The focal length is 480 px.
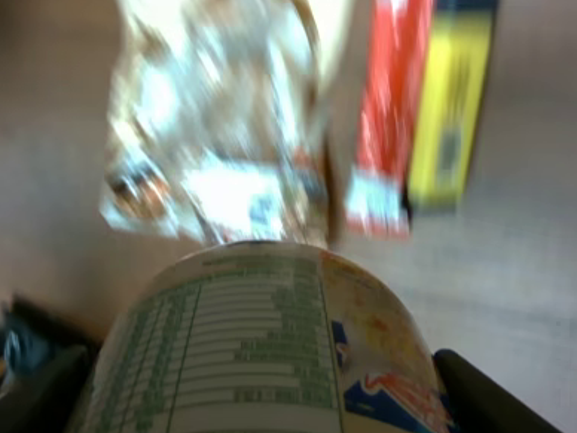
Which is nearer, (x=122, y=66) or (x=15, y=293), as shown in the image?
(x=122, y=66)

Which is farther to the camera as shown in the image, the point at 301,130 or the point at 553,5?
the point at 301,130

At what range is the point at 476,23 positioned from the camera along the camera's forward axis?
188 millimetres

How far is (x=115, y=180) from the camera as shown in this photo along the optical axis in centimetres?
30.0

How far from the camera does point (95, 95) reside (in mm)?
322

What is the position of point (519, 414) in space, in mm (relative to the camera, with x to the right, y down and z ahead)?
(32, 28, 70)

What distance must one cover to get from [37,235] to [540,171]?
1.324 ft

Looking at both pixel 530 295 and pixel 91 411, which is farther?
pixel 530 295

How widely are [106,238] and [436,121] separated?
28.1cm

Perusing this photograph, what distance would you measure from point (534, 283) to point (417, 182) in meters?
0.079

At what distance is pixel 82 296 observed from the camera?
43.6 cm

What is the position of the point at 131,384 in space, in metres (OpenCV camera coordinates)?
(-0.023, 0.024, 0.070)

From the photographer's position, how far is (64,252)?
0.419 meters

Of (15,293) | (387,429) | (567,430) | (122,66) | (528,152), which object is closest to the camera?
(387,429)

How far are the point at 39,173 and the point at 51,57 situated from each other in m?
0.106

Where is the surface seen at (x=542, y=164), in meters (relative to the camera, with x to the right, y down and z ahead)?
(0.110, -0.023, 0.214)

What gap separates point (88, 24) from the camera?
0.300 m

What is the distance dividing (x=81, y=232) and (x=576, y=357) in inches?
13.94

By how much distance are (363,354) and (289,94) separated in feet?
0.604

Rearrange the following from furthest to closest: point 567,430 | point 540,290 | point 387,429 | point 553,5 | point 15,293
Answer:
point 15,293
point 567,430
point 540,290
point 553,5
point 387,429

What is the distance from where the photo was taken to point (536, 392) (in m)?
0.263

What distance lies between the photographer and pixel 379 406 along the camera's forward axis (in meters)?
0.065

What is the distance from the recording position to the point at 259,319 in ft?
0.242
